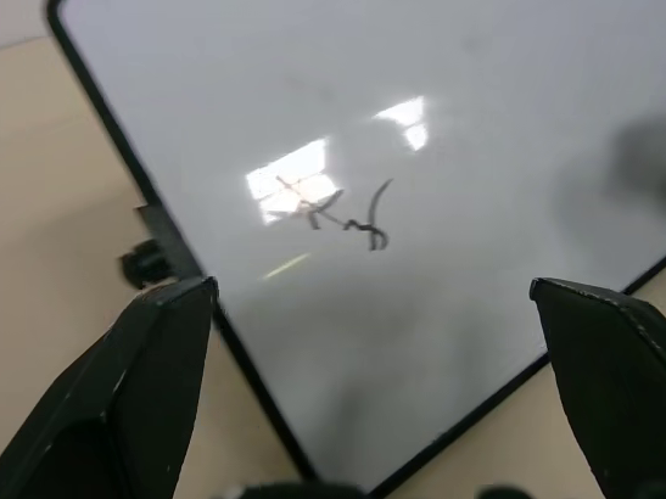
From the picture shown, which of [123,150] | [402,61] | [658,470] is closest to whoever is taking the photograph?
[658,470]

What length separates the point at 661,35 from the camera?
0.235 m

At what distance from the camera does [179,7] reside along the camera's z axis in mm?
165

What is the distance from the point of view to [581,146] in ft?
0.685

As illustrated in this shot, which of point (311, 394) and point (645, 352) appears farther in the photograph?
point (311, 394)

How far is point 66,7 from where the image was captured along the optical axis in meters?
0.155

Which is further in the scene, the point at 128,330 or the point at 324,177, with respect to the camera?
the point at 324,177

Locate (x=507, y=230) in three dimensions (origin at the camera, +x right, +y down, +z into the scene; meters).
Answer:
(0.069, -0.007, 0.191)

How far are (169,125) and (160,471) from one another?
4.62 inches

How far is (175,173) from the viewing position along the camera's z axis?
0.157m

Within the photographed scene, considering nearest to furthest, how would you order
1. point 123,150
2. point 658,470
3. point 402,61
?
point 658,470 → point 123,150 → point 402,61

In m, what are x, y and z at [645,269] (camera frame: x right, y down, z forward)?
(0.139, 0.009, 0.210)

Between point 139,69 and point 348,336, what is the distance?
0.113 metres

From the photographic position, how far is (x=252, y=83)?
0.169 meters

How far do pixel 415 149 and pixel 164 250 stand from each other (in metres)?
0.099

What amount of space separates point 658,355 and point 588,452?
0.083 feet

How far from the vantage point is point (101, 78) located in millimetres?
155

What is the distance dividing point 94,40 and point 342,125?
0.087 metres

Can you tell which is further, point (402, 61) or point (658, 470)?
point (402, 61)

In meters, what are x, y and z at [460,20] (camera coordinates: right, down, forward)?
(0.053, -0.096, 0.200)

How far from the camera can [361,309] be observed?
6.62 inches

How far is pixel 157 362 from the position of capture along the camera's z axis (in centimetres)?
7.2
